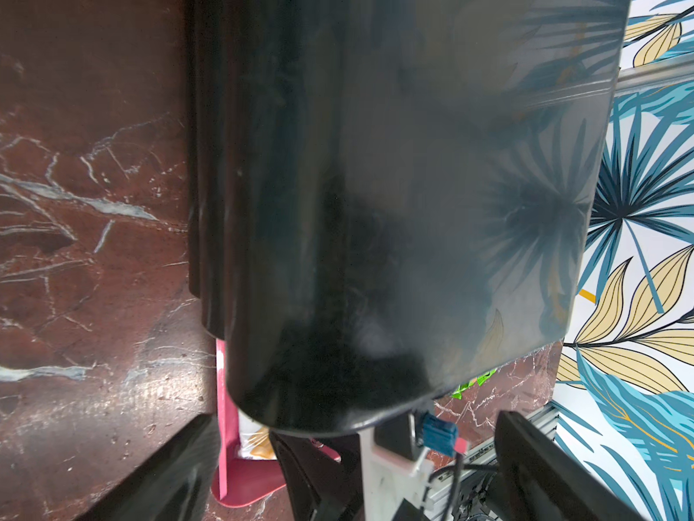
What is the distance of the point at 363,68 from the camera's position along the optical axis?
8.4 centimetres

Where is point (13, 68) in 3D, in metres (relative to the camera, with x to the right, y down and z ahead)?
(-0.178, -0.096, 0.160)

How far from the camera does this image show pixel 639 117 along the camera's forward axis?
0.609 meters

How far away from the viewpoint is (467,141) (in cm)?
11.1

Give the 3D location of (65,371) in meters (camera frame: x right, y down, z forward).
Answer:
(-0.181, 0.067, 0.193)

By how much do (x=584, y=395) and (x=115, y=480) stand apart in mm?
895

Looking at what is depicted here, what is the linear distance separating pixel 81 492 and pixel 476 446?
54.8cm

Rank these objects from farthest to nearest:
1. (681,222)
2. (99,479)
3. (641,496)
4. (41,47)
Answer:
1. (641,496)
2. (681,222)
3. (99,479)
4. (41,47)

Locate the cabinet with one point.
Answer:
(391,202)

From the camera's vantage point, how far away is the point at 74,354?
0.194m

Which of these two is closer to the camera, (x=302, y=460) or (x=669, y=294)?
(x=302, y=460)

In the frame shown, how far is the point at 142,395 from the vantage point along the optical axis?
21.9cm

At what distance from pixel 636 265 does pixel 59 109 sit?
2.988 feet

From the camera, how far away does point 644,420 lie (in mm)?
596

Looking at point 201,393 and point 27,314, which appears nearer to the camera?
point 27,314

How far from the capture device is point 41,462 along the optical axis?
19.4cm

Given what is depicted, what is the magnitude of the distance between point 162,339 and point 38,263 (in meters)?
0.082

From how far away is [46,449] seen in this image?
7.64 inches
